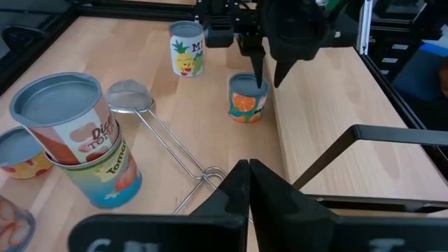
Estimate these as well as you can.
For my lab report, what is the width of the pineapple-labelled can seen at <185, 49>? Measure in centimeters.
around 5.9 centimeters
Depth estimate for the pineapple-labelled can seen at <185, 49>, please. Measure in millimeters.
around 408 millimeters
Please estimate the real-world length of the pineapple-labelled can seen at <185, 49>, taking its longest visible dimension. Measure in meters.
around 0.103 meters
